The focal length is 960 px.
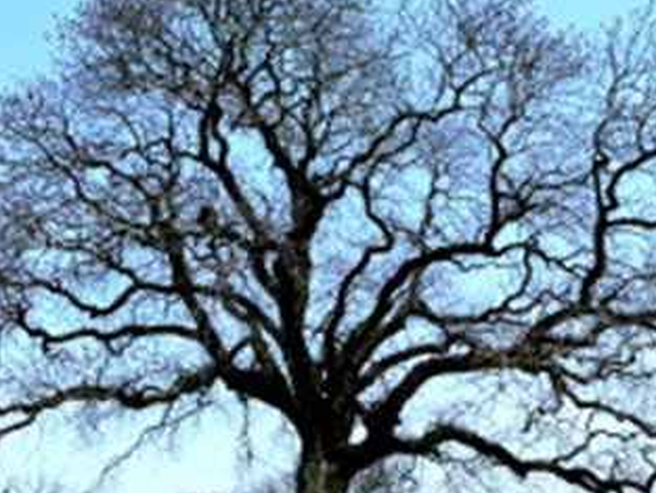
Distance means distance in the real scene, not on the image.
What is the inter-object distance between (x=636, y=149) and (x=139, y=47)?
293 inches

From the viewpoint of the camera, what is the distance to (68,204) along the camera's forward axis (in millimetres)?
13617

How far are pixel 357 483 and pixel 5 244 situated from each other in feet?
35.9

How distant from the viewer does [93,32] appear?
1421 centimetres

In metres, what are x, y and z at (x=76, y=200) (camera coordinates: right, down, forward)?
(-3.54, -0.65, 13.65)

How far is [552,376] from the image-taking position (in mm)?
13598

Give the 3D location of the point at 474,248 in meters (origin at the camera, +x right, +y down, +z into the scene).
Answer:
(2.25, 0.03, 14.64)

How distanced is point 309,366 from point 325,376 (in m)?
0.47

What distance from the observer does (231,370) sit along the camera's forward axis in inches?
559

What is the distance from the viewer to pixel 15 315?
46.6 feet

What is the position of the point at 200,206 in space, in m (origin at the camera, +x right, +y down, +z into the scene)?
(-1.87, -0.59, 14.17)

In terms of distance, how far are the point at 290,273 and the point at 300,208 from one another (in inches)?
51.0

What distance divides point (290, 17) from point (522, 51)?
3.51 m

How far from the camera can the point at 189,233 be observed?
13093 mm

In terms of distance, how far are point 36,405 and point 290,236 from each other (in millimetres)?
4448

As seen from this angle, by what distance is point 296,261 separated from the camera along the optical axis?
14.2 meters

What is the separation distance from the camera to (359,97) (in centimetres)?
1486

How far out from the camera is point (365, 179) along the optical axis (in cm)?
1514
